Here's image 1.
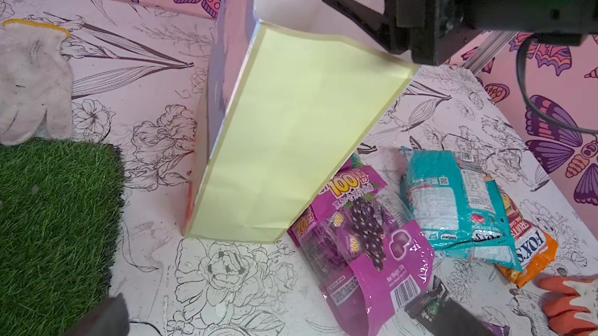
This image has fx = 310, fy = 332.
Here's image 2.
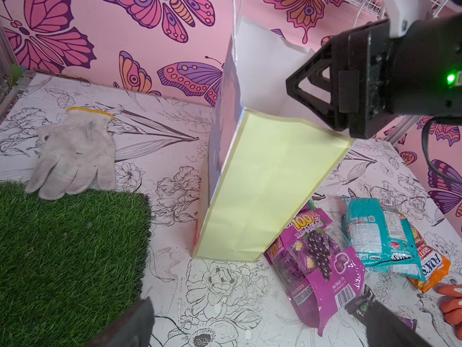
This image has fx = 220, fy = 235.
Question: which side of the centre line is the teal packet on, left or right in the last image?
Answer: Right

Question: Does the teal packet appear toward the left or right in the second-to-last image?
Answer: Right

